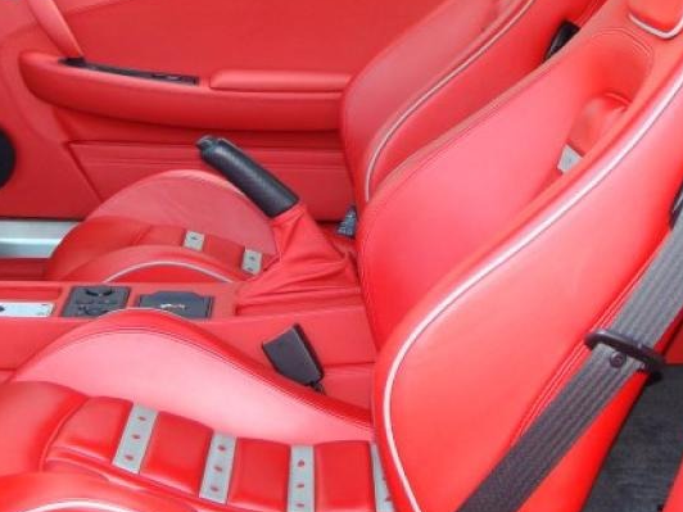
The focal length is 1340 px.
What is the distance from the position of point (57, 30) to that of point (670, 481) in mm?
1725

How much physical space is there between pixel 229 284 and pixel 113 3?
3.16 feet

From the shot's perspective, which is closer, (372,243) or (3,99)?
(372,243)

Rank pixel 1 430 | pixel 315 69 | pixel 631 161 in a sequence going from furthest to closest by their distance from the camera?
1. pixel 315 69
2. pixel 1 430
3. pixel 631 161

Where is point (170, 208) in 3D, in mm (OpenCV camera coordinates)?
(-315, -87, 2440)

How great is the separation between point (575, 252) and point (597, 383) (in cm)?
12

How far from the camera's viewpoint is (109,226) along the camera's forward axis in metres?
2.42

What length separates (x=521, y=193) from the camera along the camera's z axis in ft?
5.45

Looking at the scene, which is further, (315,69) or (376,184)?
(315,69)

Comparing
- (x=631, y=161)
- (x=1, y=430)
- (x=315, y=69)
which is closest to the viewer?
(x=631, y=161)

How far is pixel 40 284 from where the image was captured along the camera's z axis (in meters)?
2.16

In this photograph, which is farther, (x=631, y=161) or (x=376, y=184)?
(x=376, y=184)

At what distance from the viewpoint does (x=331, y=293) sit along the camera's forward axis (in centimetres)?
211

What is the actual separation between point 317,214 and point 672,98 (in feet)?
5.78

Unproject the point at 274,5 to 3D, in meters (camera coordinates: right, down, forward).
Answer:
(-0.15, -0.55, 2.89)

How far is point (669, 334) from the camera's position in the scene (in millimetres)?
1289

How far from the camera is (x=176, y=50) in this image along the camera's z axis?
292 centimetres

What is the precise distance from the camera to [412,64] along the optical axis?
237 cm

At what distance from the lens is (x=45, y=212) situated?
2.99m

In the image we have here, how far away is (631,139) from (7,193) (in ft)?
6.49

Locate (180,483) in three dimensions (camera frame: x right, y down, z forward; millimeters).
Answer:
(-185, 261, 1547)

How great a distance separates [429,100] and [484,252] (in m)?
0.88

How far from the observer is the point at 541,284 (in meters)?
1.28
